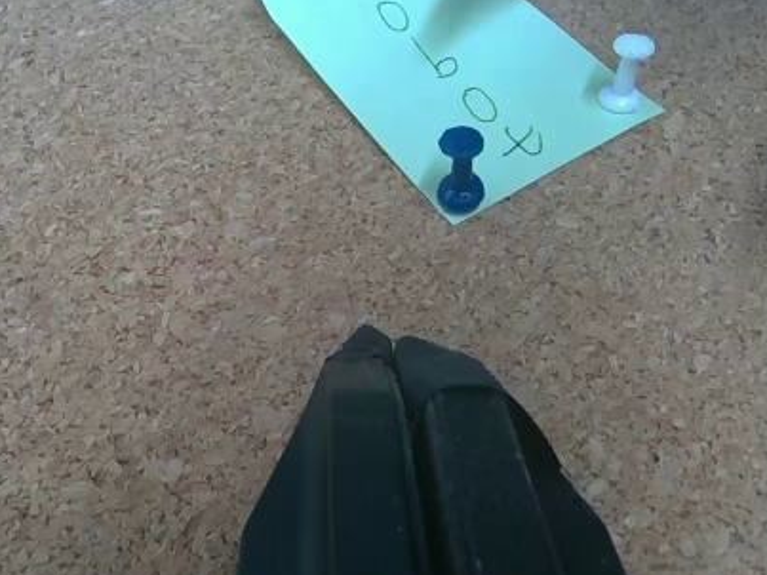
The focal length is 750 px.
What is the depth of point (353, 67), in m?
0.145
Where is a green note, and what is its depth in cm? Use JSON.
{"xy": [432, 52], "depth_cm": 14.8}
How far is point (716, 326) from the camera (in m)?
0.113
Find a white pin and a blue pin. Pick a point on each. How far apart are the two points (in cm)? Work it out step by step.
White pin: at (630, 67), depth ≈ 13.4 cm
Blue pin: at (459, 164), depth ≈ 12.1 cm
Difference in the image plane ≈ 3.9 cm
Depth difference = 13.4 - 12.1 = 1.3 cm
Distance = √(difference in the image plane² + depth difference²) = √(3.9² + 1.3²) = 4.1 cm
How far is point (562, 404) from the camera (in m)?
0.105
